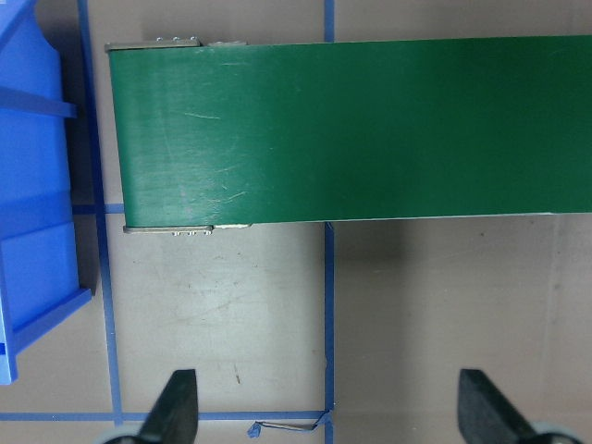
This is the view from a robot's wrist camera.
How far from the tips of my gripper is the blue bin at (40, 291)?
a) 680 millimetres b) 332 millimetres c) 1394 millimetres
b) 332 millimetres
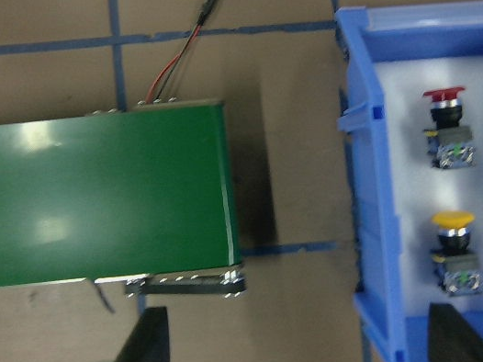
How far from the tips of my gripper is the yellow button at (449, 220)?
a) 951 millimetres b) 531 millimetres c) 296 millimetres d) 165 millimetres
c) 296 millimetres
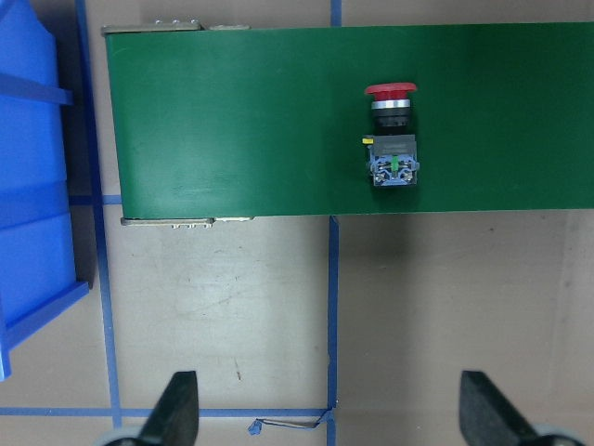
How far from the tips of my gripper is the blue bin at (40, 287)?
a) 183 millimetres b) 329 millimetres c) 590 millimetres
b) 329 millimetres
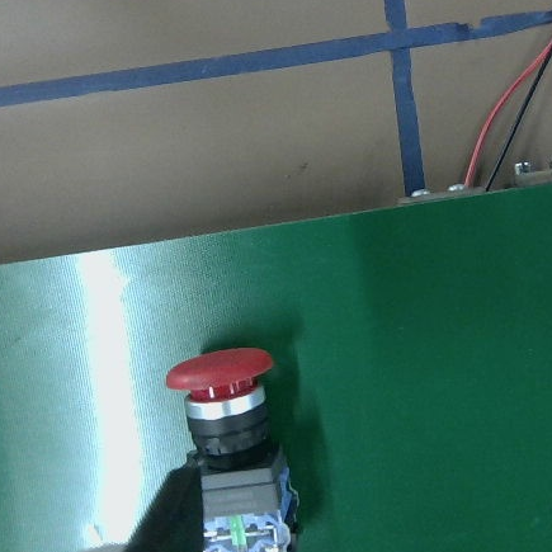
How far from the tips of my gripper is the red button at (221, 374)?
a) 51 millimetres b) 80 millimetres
b) 80 millimetres
